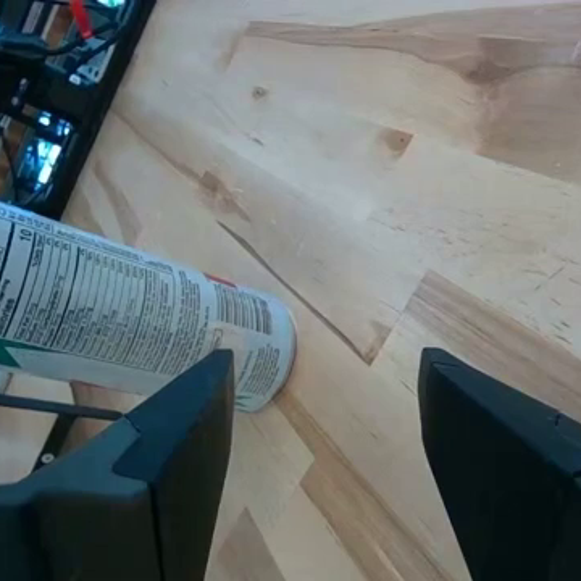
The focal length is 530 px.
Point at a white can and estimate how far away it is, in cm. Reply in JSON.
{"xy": [4, 291], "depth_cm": 16.5}
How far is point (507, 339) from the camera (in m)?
0.17
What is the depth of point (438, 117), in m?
0.21
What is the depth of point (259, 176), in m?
0.32
